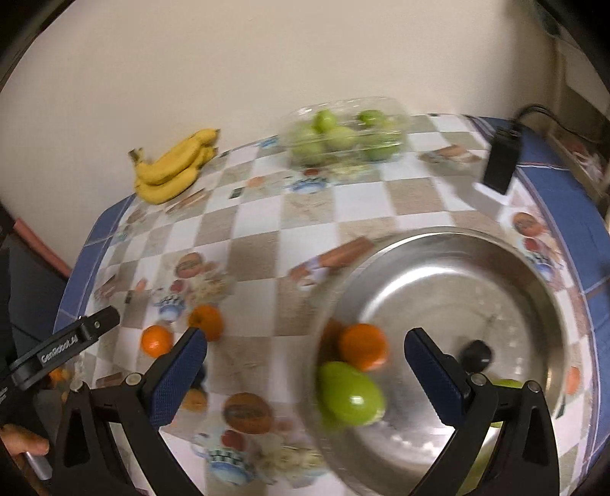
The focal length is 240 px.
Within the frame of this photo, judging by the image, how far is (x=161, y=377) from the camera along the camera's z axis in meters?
0.064

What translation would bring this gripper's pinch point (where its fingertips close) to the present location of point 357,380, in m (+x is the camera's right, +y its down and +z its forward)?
(0.035, 0.041, 0.009)

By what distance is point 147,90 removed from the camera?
0.991 ft

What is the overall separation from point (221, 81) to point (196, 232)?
0.292 meters

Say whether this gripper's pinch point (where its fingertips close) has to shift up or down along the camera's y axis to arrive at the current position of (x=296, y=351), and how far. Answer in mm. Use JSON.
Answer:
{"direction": "down", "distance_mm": 42}

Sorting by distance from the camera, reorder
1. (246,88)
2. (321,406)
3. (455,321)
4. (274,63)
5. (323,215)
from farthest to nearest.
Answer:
(246,88)
(274,63)
(323,215)
(455,321)
(321,406)

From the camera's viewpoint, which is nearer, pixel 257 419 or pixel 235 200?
pixel 257 419

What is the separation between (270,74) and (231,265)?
0.343 meters

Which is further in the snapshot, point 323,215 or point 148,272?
point 148,272

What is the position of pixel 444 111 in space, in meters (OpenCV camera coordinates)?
(0.277, -0.297, 0.328)

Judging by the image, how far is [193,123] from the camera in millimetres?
386

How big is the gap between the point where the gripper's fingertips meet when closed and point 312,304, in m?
0.087

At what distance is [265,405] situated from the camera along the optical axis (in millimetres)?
176

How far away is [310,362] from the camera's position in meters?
0.158

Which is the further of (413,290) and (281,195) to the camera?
(281,195)

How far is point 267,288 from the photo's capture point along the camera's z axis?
9.35 inches

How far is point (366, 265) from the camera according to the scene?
18.7 cm

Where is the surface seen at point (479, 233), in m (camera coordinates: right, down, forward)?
(0.160, -0.026, 0.168)

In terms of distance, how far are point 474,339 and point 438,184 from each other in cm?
19.1

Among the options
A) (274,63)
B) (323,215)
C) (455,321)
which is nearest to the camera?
(455,321)

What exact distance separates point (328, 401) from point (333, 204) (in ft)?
0.695

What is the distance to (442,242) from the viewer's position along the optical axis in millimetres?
182

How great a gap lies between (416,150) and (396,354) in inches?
11.24

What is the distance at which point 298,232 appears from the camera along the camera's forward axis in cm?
26.4

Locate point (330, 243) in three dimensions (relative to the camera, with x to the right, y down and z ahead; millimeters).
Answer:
(28, -20, 245)

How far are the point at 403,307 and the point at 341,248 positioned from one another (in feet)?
0.287

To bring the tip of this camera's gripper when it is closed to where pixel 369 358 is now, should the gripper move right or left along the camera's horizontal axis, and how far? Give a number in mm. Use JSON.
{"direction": "right", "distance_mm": 46}
